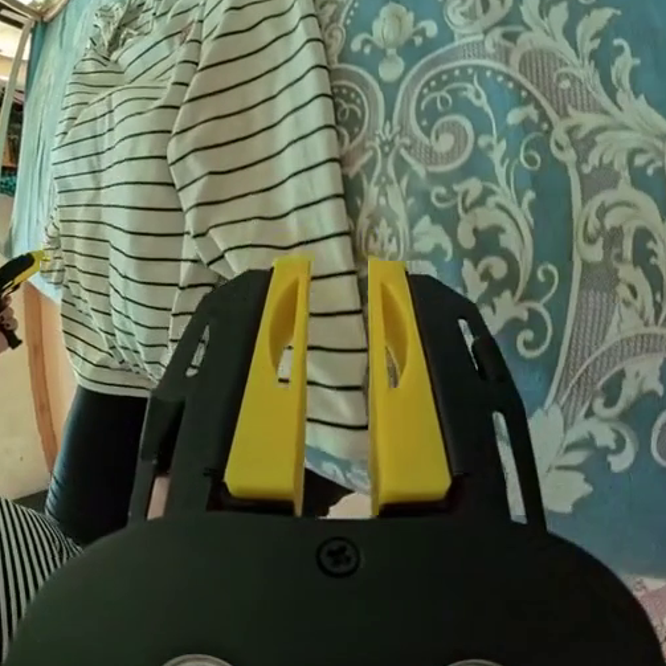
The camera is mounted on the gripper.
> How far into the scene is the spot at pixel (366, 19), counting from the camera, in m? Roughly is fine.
Maybe 0.21m.
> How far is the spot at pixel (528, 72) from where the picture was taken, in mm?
The depth is 164mm.
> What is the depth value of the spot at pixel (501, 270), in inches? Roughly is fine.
Looks like 8in.
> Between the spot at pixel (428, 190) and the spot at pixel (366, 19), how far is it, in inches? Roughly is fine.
Approximately 6in.
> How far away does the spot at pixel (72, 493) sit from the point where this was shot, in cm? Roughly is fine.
Estimated at 48cm.
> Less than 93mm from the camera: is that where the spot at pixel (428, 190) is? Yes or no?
No
